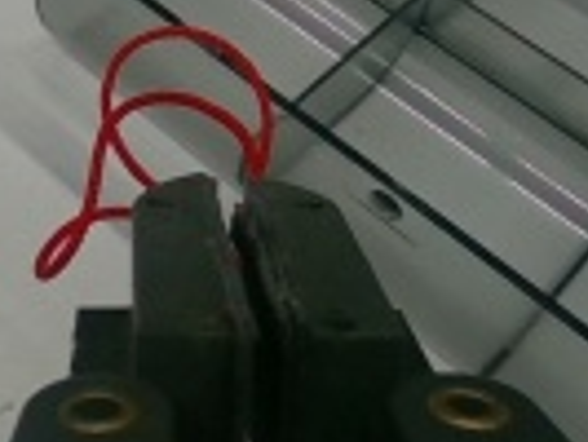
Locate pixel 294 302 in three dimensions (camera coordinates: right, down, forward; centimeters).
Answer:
(0.0, 0.7, 8.2)

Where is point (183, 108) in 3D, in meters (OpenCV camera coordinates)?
(-0.024, -0.025, 0.207)

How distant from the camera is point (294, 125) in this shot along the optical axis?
0.168 metres

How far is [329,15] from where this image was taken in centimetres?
23.5

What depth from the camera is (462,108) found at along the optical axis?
0.741ft

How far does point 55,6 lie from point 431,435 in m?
0.156

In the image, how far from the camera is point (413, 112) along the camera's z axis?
0.736ft

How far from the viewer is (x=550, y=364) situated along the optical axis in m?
0.165

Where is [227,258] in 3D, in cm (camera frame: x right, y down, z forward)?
(-0.7, 0.4, 9.2)

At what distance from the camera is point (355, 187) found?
16.7cm

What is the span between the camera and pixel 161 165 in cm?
20.9

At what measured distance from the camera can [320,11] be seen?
235 millimetres

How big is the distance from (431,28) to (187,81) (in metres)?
0.068

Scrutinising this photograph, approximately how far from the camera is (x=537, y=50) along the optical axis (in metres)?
0.236
